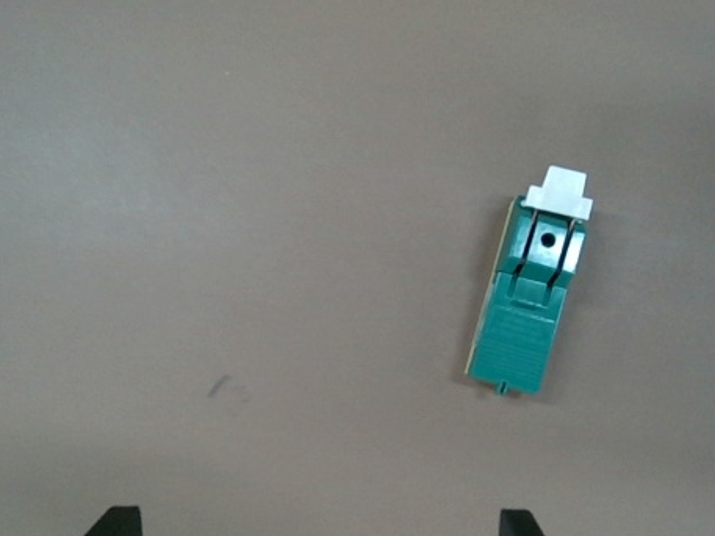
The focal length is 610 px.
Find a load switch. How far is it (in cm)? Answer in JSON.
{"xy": [529, 299], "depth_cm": 36.9}
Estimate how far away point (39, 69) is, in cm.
43.6
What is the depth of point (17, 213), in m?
0.430
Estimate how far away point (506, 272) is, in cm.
37.0
